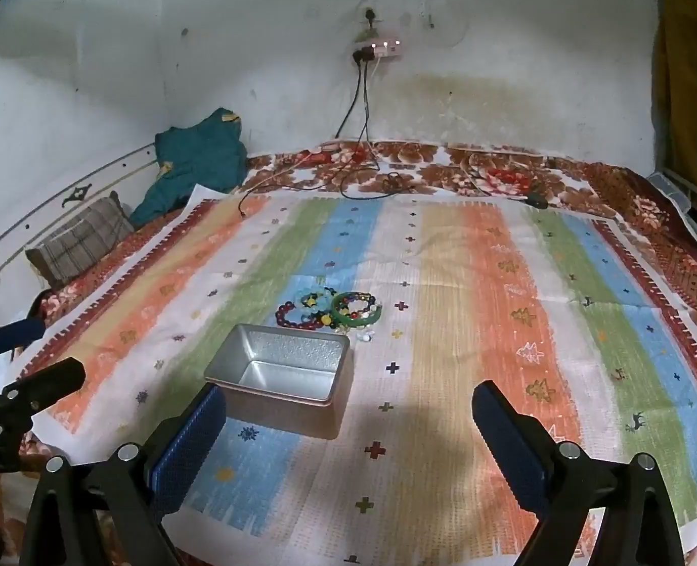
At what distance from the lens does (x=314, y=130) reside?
1095mm

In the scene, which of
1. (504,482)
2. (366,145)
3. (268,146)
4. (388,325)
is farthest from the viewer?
(268,146)

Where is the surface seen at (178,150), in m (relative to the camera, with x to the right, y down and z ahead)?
(-0.694, -0.551, 1.056)

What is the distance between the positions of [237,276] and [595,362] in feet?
2.00

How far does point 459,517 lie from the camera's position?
0.657 feet

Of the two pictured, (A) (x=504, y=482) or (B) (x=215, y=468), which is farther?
(B) (x=215, y=468)

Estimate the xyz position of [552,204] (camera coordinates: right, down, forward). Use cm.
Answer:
(58.7, -23.8, 74.2)

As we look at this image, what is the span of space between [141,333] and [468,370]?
0.51 meters

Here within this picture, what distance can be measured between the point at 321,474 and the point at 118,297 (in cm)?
58.8

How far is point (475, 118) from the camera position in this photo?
0.92m

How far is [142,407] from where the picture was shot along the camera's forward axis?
1.048 feet

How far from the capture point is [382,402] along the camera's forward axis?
319mm

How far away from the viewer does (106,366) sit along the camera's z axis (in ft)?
1.24

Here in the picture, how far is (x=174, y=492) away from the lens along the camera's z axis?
2.44 inches

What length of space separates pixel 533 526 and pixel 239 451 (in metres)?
0.30

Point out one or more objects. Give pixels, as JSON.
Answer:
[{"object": "green bangle", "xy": [355, 308]}]

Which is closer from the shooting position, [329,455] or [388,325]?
[329,455]

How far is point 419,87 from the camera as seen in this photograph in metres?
0.91
